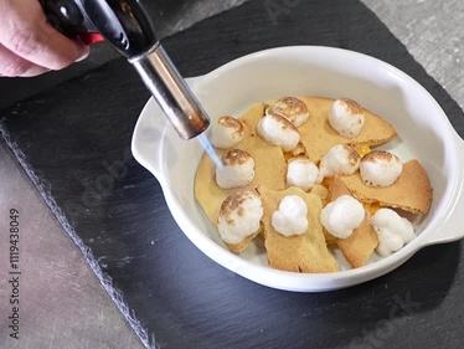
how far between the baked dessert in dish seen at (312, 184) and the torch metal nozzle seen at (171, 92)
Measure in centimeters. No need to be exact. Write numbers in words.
ten centimetres
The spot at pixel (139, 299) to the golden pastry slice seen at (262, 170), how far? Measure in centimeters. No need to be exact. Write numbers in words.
ten centimetres
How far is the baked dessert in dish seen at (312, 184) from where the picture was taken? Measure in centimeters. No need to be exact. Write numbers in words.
sixty-three centimetres
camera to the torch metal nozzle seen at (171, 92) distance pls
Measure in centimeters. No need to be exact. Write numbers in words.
fifty-eight centimetres
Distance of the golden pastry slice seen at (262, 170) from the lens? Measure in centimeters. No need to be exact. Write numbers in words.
sixty-four centimetres
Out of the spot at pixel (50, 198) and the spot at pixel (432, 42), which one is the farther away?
the spot at pixel (432, 42)
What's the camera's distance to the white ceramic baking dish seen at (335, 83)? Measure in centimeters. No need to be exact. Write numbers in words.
sixty-eight centimetres
